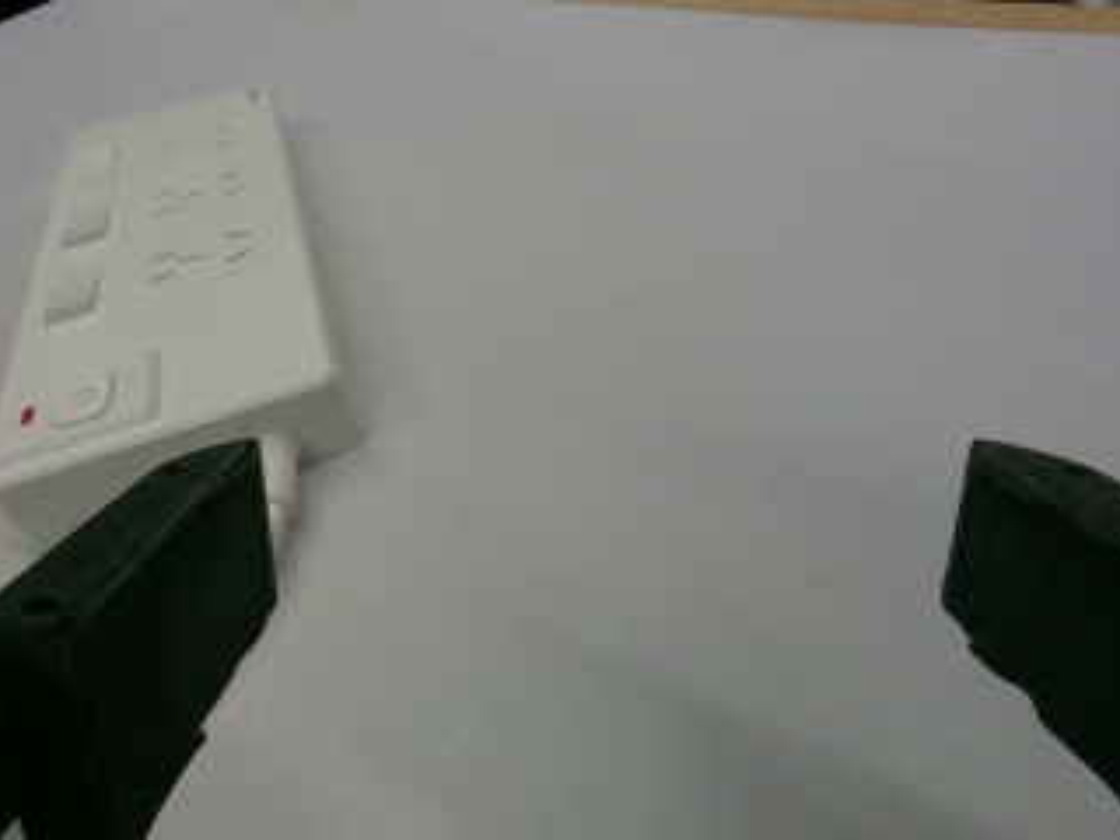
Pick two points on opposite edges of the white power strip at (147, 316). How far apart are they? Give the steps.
Actual size ≈ 8.4 cm
Opposite edges: (14, 352), (312, 272)
Size in the image = √((312 - 14)² + (352 - 272)²) = 309 px
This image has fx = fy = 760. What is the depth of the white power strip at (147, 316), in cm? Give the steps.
Depth = focal length × actual size / size in the image = 760 × 8.4 / 309 = 20.7 cm
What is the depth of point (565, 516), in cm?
17.6
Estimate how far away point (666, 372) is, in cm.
20.5
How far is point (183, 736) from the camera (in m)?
0.074
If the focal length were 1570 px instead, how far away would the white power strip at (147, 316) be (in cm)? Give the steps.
Depth = focal length × actual size / size in the image = 1570 × 8.4 / 309 = 42.7 cm
